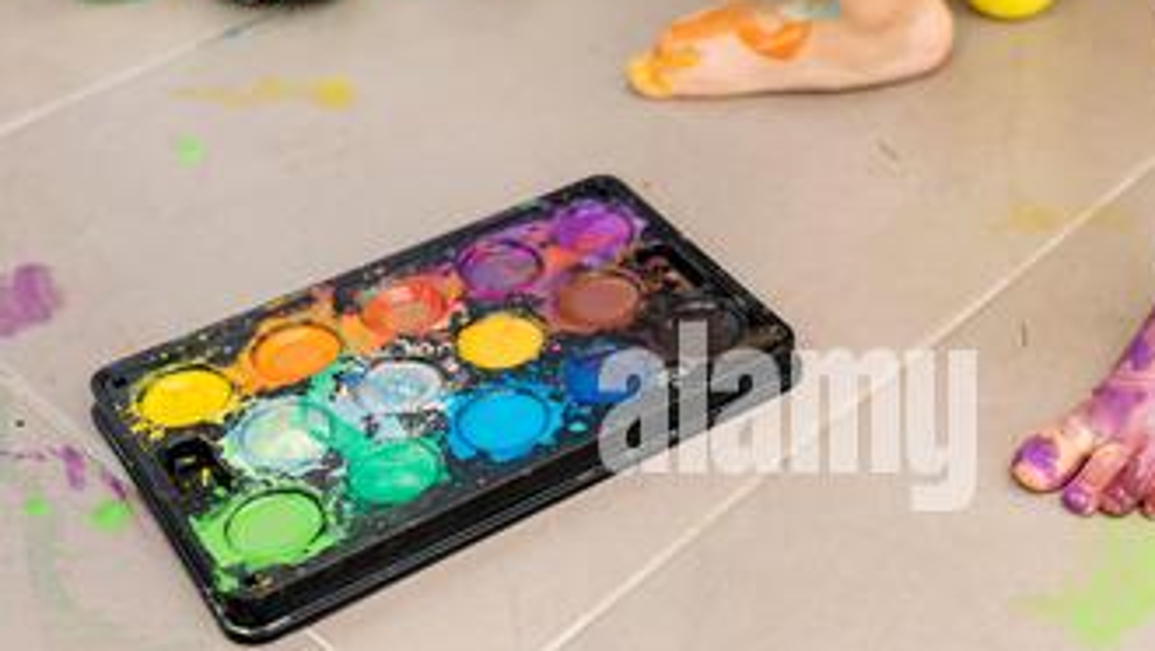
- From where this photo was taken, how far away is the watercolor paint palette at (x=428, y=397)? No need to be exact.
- 83 cm
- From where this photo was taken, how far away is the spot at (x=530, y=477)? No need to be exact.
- 81 cm
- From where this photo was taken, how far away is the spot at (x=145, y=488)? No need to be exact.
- 81 cm
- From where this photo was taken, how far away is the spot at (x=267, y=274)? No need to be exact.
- 91 cm
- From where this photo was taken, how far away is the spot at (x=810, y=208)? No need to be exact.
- 94 cm
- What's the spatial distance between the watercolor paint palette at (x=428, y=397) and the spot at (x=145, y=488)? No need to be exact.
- 10 cm
